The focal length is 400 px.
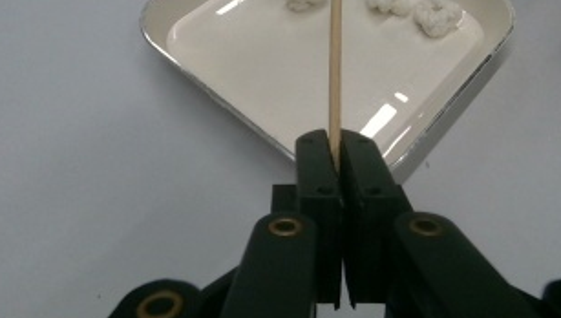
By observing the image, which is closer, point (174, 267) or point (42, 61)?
point (174, 267)

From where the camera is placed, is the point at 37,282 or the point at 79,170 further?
the point at 79,170

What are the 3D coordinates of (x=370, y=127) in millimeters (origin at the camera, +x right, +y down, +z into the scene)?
(41, -15, 180)

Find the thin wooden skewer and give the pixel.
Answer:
[337,39]

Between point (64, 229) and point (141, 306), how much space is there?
0.122 meters

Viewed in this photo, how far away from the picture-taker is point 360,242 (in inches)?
2.99

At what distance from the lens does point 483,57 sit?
0.641 feet

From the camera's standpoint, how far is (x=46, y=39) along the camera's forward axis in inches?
8.28

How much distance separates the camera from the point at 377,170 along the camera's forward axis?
85mm

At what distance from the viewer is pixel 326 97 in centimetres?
18.8

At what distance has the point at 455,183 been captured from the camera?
0.168 metres

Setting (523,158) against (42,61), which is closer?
(523,158)

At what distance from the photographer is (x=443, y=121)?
0.600ft

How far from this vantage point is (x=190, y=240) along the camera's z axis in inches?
6.19

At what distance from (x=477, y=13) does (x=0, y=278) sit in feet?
0.828

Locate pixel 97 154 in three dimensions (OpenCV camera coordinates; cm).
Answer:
(-8.1, -0.2, 17.6)

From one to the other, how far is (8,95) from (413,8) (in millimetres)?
215

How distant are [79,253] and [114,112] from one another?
0.218ft
